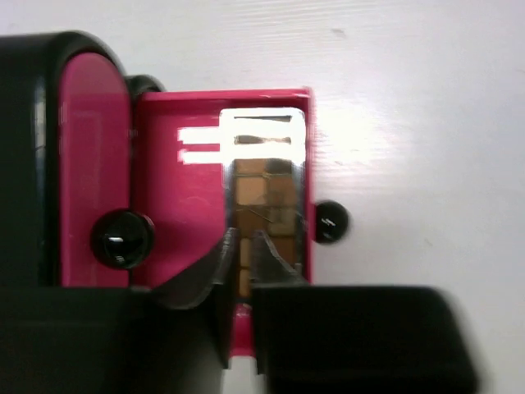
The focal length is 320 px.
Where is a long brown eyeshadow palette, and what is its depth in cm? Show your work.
Pixel: (263, 148)
Opposite edges: (226, 204), (303, 204)
Size in pixels = 303 - 226 = 77 px
True size: about 5.3 cm
Depth = focal length * true size / size in pixels = 320 * 5.3 / 77 = 22.0 cm
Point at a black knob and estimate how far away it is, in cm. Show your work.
Pixel: (123, 234)
Opposite edges: (91, 239), (153, 239)
Size in pixels = 153 - 91 = 62 px
True size: about 2.8 cm
Depth = focal length * true size / size in pixels = 320 * 2.8 / 62 = 14.5 cm
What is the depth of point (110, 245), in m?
0.150
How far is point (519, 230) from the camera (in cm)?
26.4
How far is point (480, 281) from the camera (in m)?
0.271
